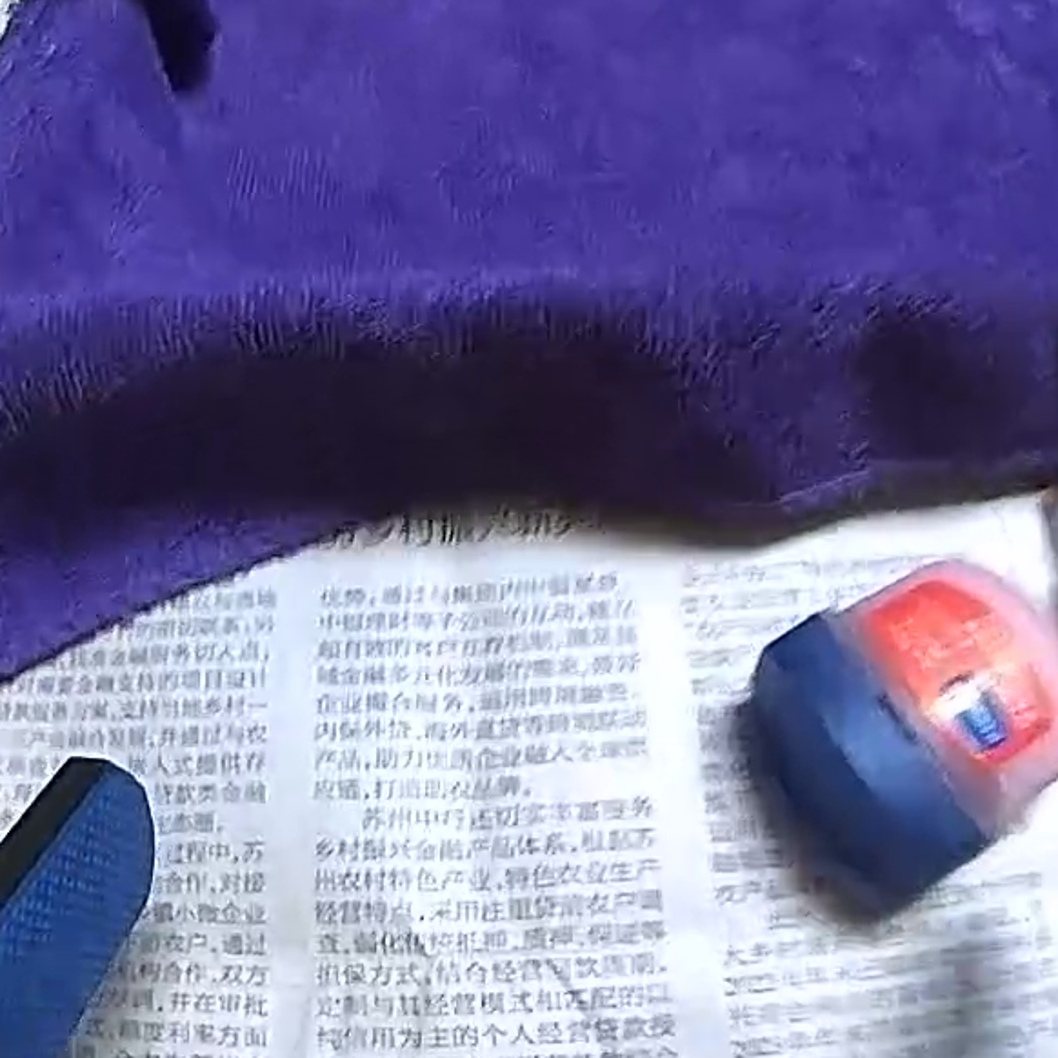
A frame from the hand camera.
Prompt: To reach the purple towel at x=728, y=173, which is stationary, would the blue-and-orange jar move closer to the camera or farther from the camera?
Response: farther

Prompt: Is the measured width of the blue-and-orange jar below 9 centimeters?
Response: yes

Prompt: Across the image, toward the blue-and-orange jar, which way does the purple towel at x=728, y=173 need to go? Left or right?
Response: right

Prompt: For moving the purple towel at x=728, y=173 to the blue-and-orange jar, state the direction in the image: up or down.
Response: down

